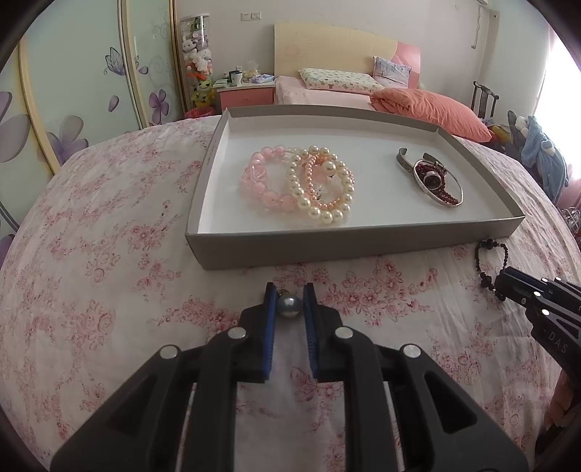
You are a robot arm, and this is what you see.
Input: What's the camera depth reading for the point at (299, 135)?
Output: Approximately 25.0 cm.
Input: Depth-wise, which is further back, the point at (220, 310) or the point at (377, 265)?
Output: The point at (377, 265).
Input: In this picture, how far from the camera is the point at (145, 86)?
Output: Approximately 98.4 cm.
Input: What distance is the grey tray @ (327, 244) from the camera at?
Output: Approximately 12.6 cm.
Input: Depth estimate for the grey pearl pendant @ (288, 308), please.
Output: Approximately 11.7 cm.
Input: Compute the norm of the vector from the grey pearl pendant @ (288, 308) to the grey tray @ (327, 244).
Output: Approximately 4.2 cm.
